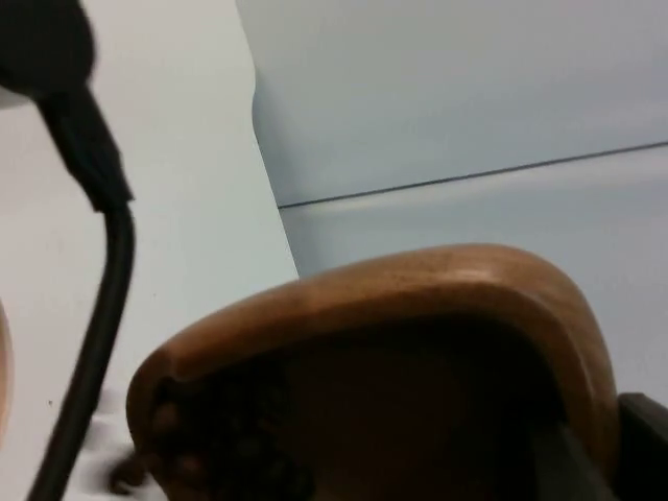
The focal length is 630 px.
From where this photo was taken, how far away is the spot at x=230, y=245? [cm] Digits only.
56
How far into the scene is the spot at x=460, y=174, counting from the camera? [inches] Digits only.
22
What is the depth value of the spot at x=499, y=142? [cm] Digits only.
53
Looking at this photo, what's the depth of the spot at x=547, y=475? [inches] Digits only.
3
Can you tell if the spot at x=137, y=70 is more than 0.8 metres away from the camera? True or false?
false
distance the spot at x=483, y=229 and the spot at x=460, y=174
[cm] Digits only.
5
